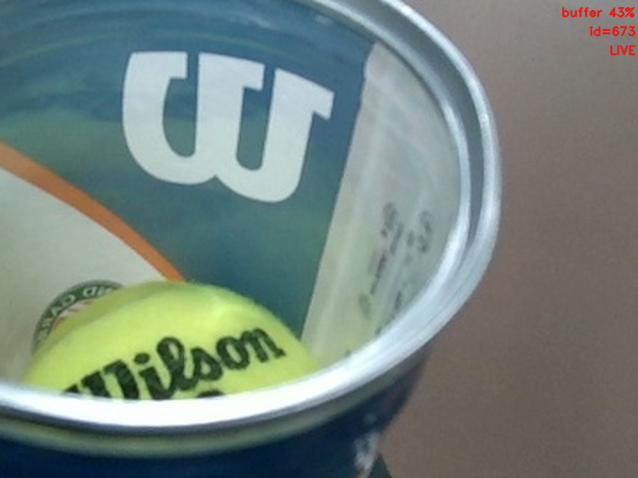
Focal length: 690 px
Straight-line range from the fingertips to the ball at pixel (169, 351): 4.1 cm.
